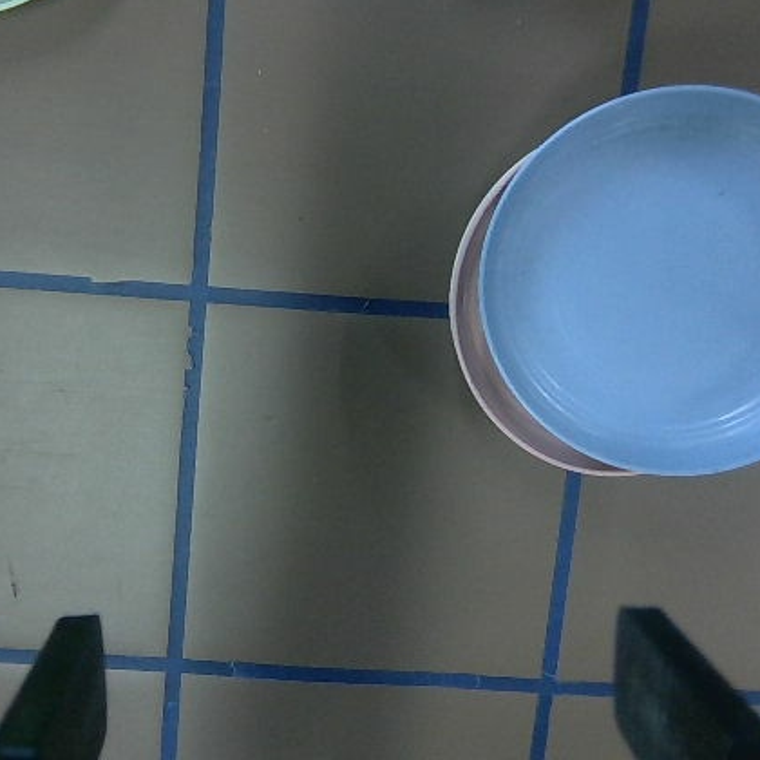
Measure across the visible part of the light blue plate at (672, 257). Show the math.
Actual span ≈ 20.4 cm
Edge pixels: (671, 87), (671, 475)
Span in the image = 475 - 87 = 388 px
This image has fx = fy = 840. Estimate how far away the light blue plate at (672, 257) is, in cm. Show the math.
Distance = focal length * actual span / span in the image = 840 * 20.4 / 388 = 44.2 cm
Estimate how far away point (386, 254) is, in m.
0.50
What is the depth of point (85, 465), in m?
0.52
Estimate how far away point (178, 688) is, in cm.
54.1
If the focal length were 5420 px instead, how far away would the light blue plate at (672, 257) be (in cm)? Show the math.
Distance = focal length * actual span / span in the image = 5420 * 20.4 / 388 = 285.0 cm
